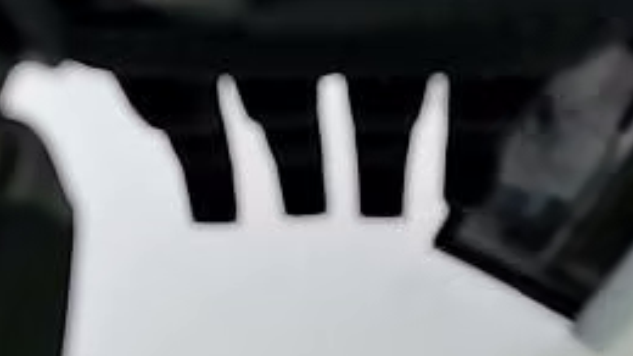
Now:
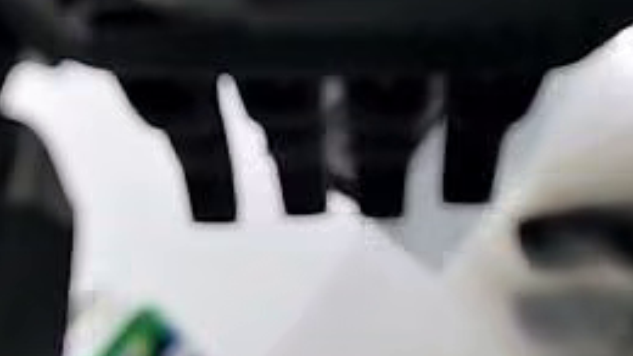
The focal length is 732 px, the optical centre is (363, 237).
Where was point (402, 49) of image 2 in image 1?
on the gripper
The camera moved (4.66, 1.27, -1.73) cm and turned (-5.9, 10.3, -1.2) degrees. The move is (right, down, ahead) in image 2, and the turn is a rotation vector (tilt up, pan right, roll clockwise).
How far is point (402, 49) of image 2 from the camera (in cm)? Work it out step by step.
Match in image 1: it moves with the camera, so can't triangulate
Depth ≈ 6.2 cm
